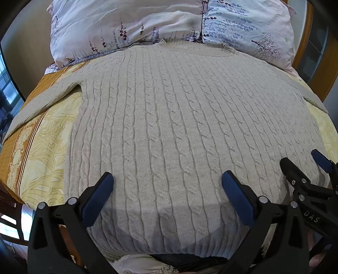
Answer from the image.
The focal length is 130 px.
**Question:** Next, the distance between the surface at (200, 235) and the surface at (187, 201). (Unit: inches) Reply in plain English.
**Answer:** The real-world distance between the surface at (200, 235) and the surface at (187, 201) is approximately 1.3 inches.

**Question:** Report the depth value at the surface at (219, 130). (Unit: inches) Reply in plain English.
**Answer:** The surface at (219, 130) appears at a camera distance of 5.3 inches.

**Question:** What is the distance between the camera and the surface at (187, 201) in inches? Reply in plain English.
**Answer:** The surface at (187, 201) is at a depth of 3.8 inches.

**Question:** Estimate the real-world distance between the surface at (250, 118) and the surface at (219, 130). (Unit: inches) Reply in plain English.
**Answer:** The vector from the surface at (250, 118) to the surface at (219, 130) has a length of 2.2 inches.

